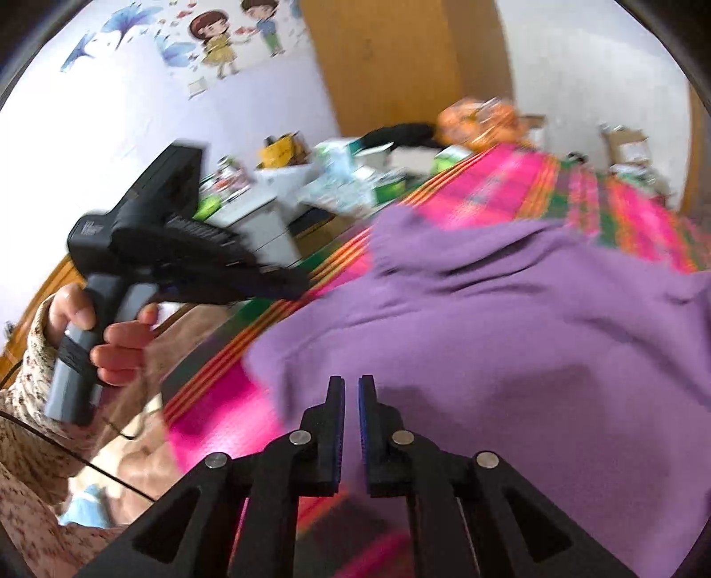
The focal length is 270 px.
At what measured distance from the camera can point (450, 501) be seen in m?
0.049

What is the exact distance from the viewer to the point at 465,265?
0.183 meters

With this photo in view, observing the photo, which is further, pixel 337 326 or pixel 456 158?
pixel 456 158

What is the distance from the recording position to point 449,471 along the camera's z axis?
65mm

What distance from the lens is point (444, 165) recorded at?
1.898 ft

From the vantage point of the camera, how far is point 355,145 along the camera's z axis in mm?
674

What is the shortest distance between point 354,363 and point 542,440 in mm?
123

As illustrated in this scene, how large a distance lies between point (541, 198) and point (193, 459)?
46.0cm

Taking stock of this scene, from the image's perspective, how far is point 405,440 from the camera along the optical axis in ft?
0.244

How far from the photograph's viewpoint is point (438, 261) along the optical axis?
0.189m

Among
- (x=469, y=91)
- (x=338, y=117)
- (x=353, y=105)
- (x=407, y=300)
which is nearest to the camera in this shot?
(x=407, y=300)

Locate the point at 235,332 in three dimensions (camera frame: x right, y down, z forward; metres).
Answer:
(-0.108, 0.018, 0.233)

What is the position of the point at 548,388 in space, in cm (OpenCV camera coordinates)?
(11.1, 4.3, 12.2)

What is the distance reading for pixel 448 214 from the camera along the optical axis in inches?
11.07

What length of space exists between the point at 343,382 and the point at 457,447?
0.227ft

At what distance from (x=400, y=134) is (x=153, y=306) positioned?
0.744m

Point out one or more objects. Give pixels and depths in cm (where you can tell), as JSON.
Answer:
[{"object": "plaid cloth", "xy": [502, 177], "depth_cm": 32.5}, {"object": "wardrobe", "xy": [400, 66]}, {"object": "sweater", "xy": [511, 334], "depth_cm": 15.0}]
